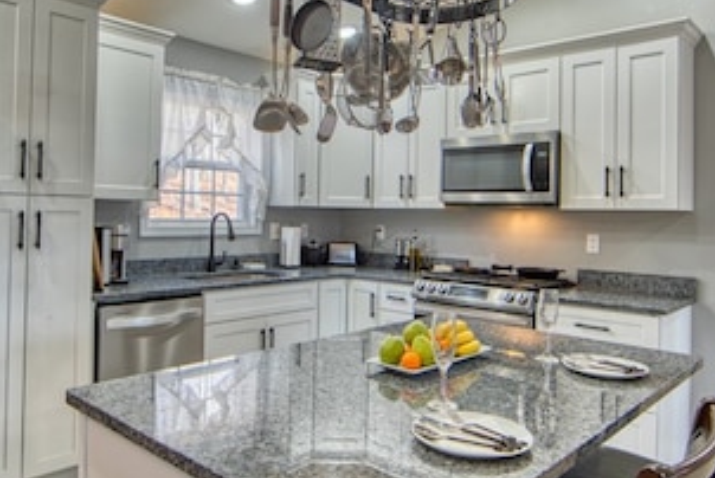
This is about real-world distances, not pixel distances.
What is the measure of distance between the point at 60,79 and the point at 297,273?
2.00 metres

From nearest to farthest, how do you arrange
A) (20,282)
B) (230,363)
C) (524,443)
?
(524,443) → (230,363) → (20,282)

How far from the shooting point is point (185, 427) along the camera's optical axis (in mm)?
1323

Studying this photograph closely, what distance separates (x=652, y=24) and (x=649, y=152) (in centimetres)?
68

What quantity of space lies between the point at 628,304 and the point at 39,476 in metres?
2.98

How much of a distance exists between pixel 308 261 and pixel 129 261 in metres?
1.45

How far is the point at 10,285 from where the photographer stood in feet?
8.82

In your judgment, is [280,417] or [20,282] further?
[20,282]

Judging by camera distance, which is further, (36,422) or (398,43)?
(36,422)

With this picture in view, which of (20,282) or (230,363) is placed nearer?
(230,363)

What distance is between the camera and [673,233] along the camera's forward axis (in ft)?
12.2

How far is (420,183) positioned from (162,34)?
1972mm

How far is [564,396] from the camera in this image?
65.9 inches

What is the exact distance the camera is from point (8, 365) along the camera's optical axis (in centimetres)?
271

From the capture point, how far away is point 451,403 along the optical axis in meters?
1.56

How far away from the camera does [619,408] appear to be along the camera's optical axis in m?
1.58

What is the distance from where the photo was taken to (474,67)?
6.47ft

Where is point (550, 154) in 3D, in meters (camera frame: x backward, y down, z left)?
(-3.70, -0.50, -1.10)

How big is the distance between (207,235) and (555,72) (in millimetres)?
2496

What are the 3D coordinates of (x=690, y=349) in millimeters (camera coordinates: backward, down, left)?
(-3657, 594, -1821)

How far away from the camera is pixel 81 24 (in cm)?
286

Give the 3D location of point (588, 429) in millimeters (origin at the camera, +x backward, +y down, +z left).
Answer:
(-1424, 406, -492)

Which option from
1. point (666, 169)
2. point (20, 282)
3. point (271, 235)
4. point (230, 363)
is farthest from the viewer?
point (271, 235)
